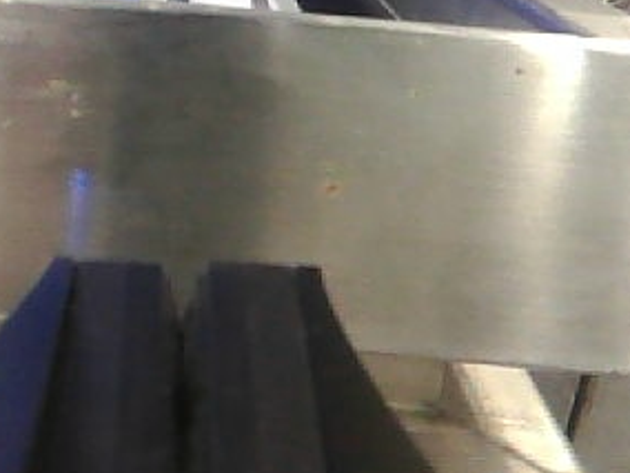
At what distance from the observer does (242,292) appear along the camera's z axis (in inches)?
4.14

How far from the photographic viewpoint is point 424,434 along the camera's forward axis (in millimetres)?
288

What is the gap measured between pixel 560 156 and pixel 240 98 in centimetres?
6.9

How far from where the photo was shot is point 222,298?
104mm

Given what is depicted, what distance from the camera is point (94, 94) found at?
0.686 ft

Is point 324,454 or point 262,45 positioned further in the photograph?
point 262,45

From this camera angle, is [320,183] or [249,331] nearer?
[249,331]

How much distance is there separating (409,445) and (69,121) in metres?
0.137

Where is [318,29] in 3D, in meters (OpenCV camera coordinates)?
(0.001, -0.036, 0.188)

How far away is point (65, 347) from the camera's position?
0.315 ft

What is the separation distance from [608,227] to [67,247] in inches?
4.40

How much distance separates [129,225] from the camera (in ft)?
0.696

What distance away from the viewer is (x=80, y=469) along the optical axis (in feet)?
0.268

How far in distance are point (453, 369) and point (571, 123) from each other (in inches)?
3.10

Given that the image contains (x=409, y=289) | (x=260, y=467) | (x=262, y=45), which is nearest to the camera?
(x=260, y=467)

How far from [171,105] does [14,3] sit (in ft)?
0.122

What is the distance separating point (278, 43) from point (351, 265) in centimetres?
5.6

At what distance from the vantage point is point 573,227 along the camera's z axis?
0.782ft

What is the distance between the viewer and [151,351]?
97 mm

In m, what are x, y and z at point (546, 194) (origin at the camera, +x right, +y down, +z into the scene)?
(0.046, -0.009, 0.230)

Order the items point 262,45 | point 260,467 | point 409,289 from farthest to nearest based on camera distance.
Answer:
point 409,289, point 262,45, point 260,467

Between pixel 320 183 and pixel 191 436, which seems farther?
pixel 320 183

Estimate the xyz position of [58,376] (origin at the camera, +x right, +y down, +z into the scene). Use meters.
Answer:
(-0.021, 0.012, 0.091)
